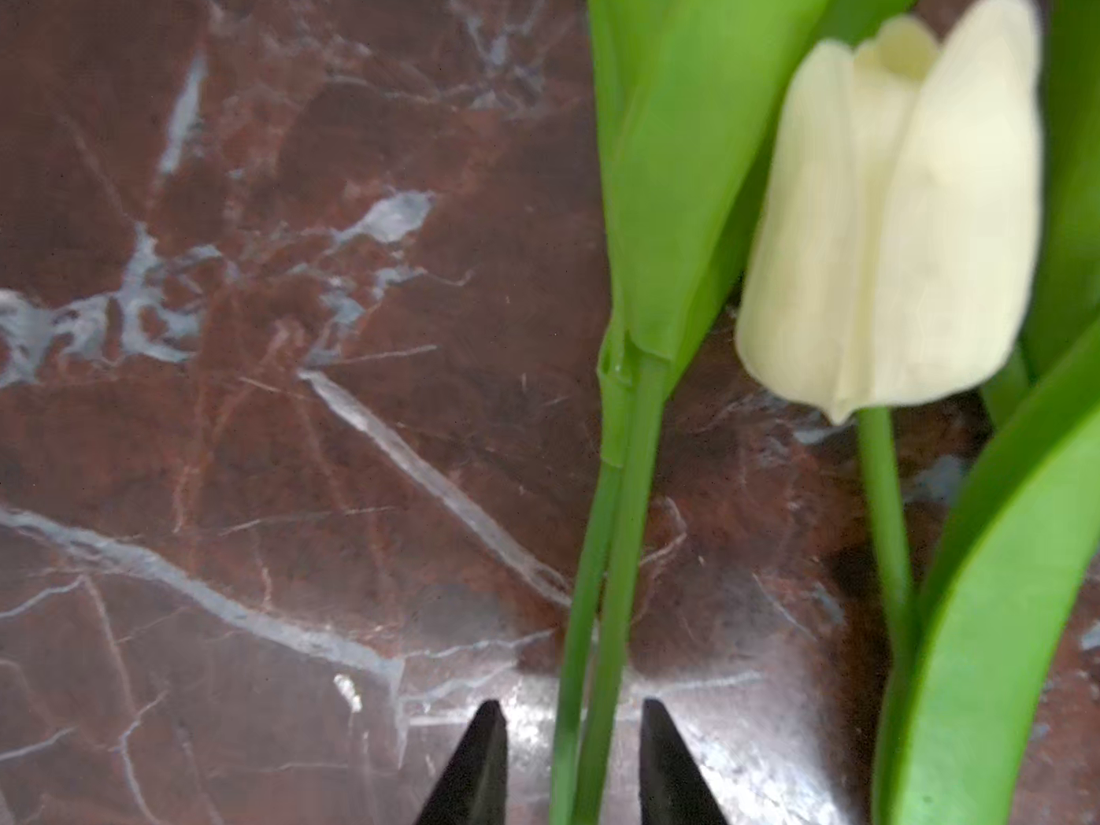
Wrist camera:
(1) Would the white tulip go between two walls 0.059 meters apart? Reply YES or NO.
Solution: YES
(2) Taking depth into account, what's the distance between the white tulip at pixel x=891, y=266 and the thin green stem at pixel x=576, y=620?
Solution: 0.075 meters
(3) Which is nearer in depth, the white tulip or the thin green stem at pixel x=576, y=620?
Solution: the white tulip
